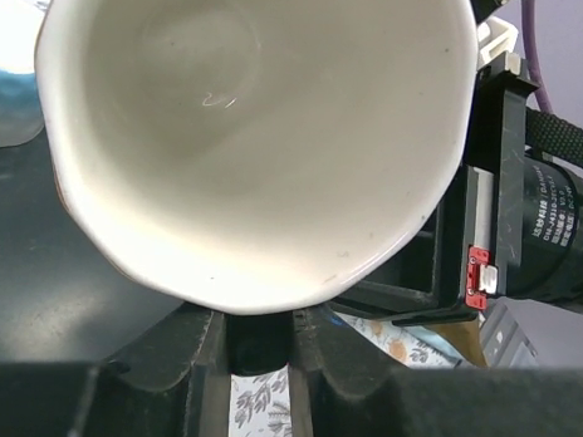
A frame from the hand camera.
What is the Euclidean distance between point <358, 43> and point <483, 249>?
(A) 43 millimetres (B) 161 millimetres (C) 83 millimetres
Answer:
(C) 83 millimetres
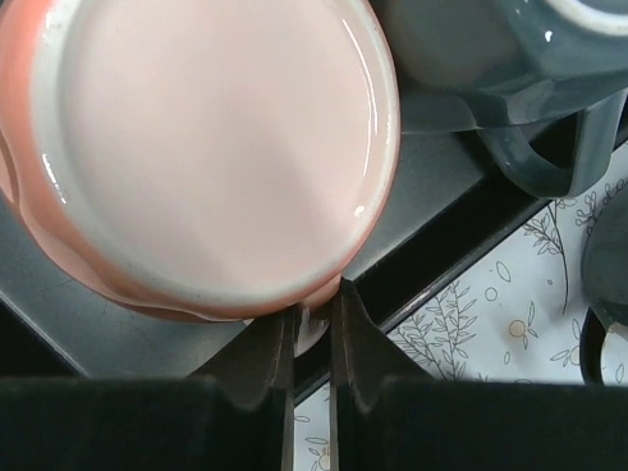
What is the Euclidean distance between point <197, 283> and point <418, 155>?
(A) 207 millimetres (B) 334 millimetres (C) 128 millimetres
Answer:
(C) 128 millimetres
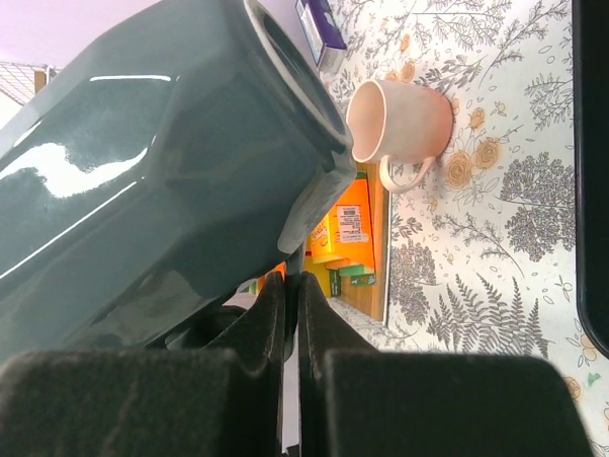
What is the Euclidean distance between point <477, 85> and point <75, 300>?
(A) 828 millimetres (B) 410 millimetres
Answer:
(B) 410 millimetres
